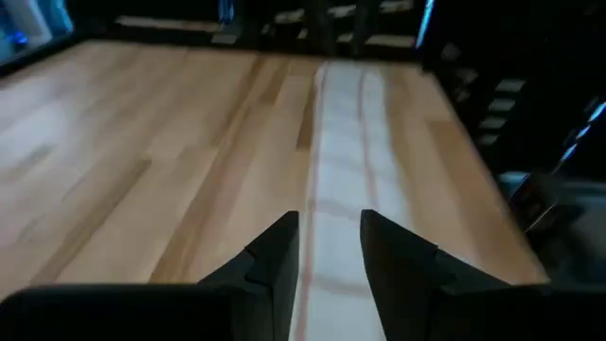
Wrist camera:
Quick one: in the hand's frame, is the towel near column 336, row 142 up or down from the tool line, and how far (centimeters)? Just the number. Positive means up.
-4.7
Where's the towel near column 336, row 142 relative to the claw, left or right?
right
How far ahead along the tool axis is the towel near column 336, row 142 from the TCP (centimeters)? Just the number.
31.2
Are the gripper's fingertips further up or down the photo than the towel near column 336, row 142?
down
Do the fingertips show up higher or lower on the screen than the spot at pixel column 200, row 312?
higher
